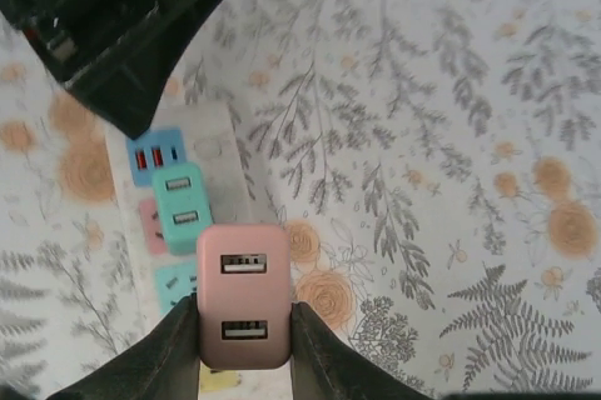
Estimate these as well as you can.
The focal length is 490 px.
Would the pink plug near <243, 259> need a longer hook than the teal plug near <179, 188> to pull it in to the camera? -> No
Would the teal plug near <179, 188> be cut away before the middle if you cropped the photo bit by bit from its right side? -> No
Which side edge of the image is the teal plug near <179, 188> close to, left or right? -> Left
